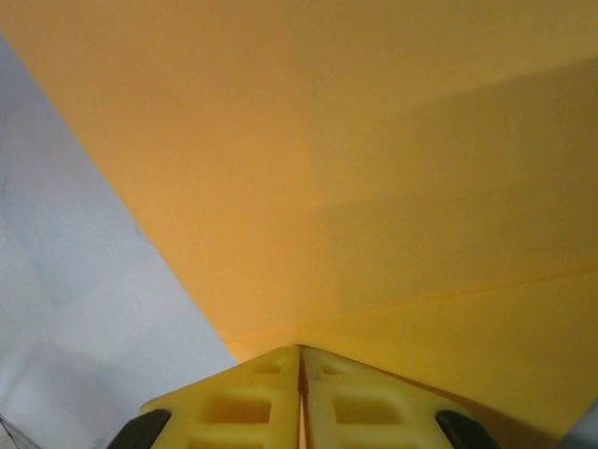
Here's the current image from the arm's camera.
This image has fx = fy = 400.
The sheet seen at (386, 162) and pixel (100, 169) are 82 mm apart.
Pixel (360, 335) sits 82 mm from the camera.
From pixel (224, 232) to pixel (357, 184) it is 36 mm.
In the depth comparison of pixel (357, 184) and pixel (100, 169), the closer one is pixel (357, 184).
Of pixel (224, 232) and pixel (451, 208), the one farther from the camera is pixel (224, 232).
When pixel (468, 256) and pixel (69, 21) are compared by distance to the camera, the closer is pixel (468, 256).
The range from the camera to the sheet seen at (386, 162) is 65 mm.
